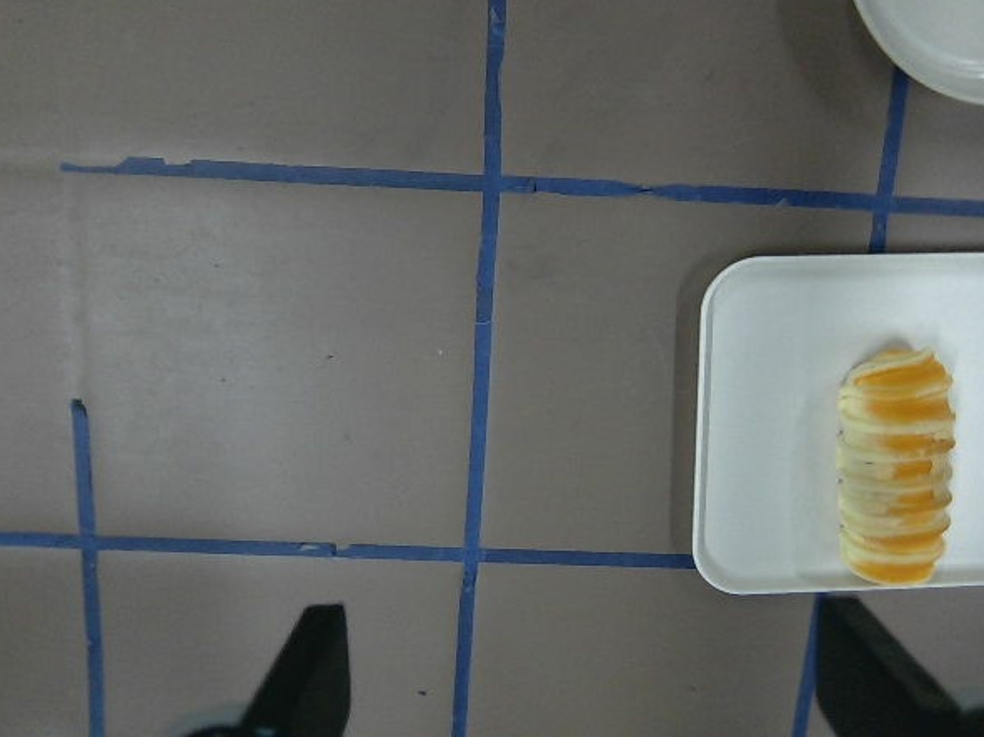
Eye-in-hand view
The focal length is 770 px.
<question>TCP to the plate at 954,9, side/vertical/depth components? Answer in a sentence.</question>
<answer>Travel 23.6 cm to the right, 21.4 cm up and 30.7 cm forward.</answer>
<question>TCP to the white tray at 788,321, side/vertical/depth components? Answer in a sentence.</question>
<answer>Travel 15.3 cm to the right, 3.2 cm up and 32.6 cm forward.</answer>
